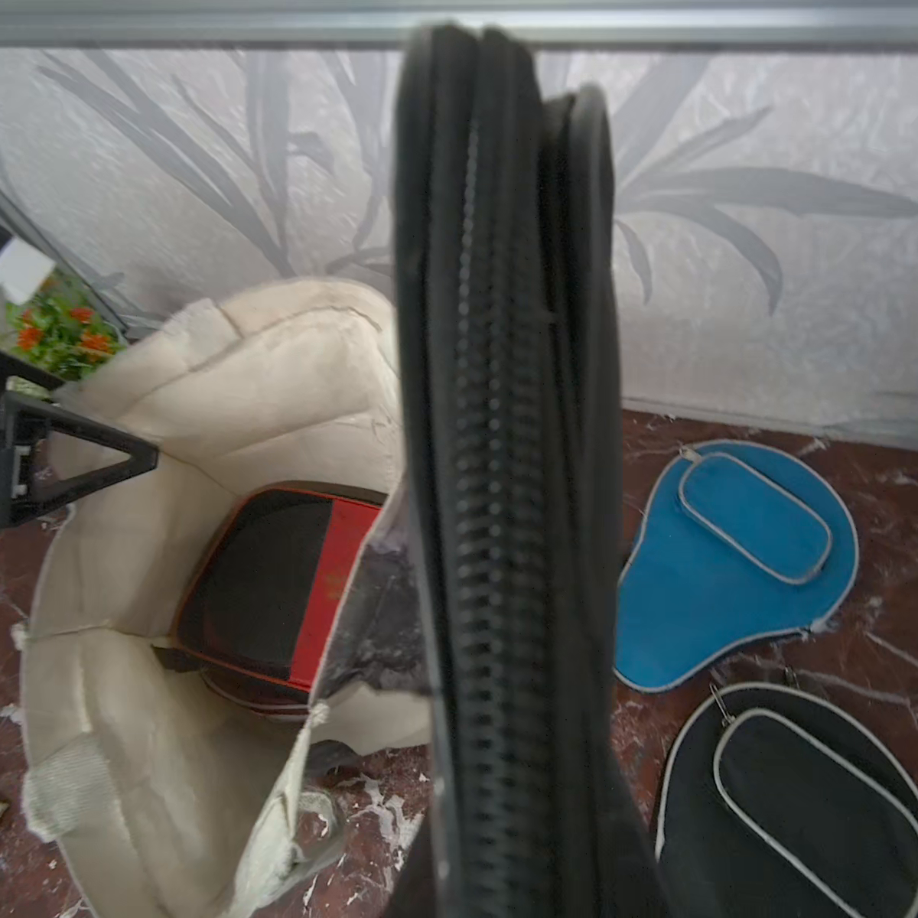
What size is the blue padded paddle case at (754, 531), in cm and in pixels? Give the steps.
Real size ≈ 22.8 cm
Endpoints: (705, 667), (783, 452)
Size in pixels = √((783 - 705)² + (667 - 452)²) = 229 px
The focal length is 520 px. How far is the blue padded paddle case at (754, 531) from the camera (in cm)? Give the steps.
Distance = focal length · real size / size in pixels = 520 · 22.8 / 229 = 51.8 cm
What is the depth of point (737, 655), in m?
0.486
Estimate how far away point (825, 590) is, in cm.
47.4
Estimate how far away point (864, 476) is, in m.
0.565
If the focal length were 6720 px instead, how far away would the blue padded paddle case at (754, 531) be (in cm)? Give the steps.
Distance = focal length · real size / size in pixels = 6720 · 22.8 / 229 = 669.1 cm
